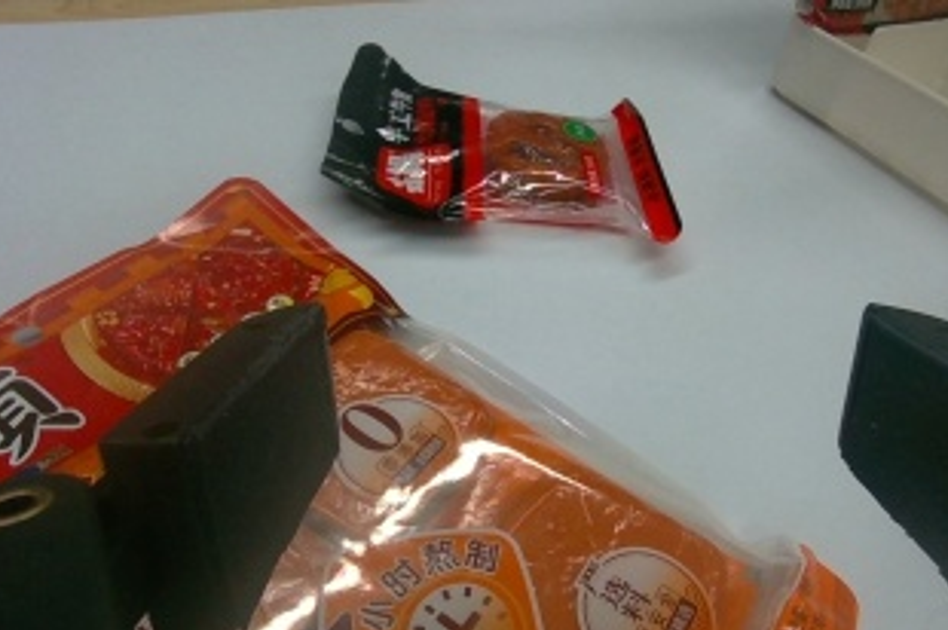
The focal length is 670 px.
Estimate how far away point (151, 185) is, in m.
0.267
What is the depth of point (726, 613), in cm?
17.1
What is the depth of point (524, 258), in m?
0.281
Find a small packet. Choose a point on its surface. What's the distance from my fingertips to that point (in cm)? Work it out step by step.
Where the fingertips would meet: pixel (580, 338), depth ≈ 10.8 cm
Small packet: pixel (457, 160), depth ≈ 29.5 cm
Ahead = object depth − fingertip depth = 29.5 − 10.8 = 18.7 cm
Right of the fingertips ≈ -4.6 cm
Down from the fingertips ≈ -8.7 cm
Total distance = √(ahead² + right² + down²) = √(18.7² + (-4.6)² + (-8.7)²) = 21.1 cm
